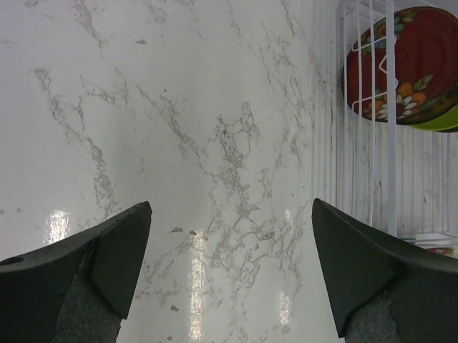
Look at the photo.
As seen in the frame, on which horizontal side of the fingertips is the dish rack at (374, 180)?
Answer:
right
Along the camera's axes, how far is it from the dish rack at (374, 180) to the red plate at (425, 30) in each of left/right, up/down and forward/back? Answer in cm.
Answer:
1.1 right, 20.2 up, 11.2 back
